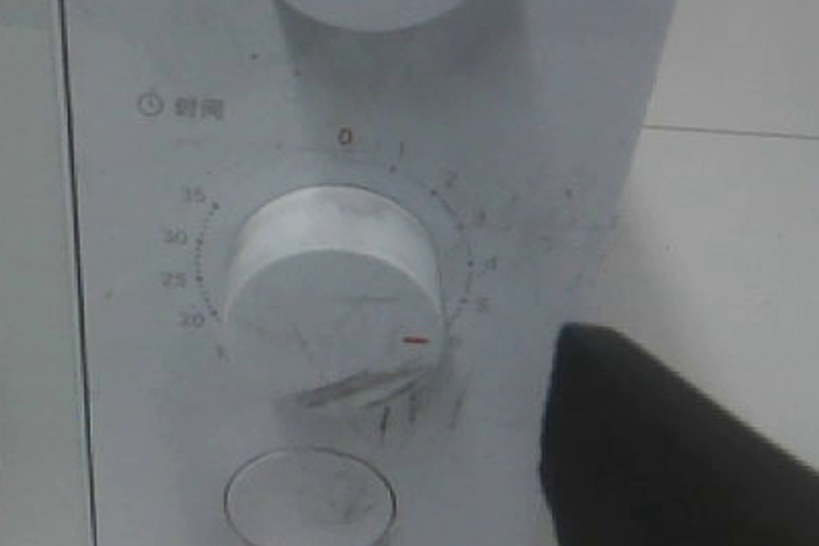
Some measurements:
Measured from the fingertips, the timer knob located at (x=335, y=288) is 5 cm away.
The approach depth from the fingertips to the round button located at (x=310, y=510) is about 7 cm.
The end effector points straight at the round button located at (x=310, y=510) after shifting 1 cm right and 8 cm down.
